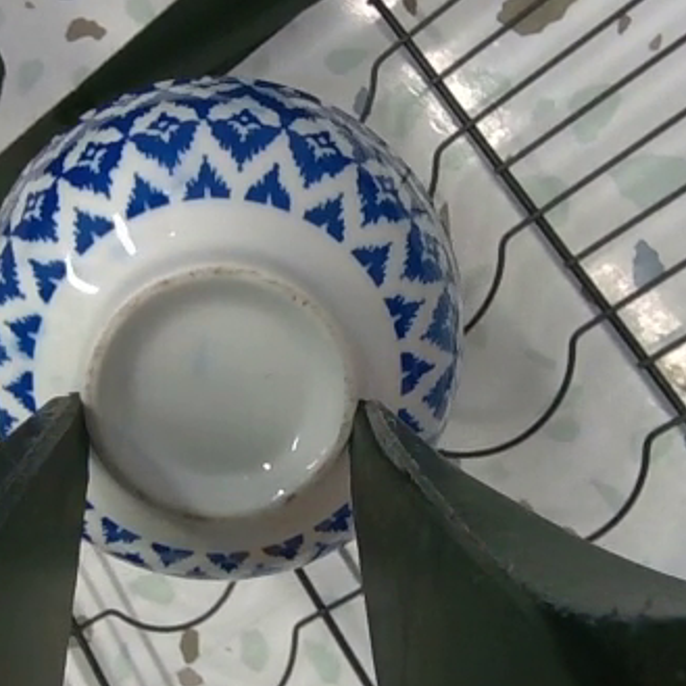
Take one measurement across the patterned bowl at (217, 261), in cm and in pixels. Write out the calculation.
Actual size ≈ 9.8 cm
Edges: (218, 80), (218, 576)
Apparent size = 576 − 80 = 496 px
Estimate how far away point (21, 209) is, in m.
0.162
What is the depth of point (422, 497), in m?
0.099
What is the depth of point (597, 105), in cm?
26.0
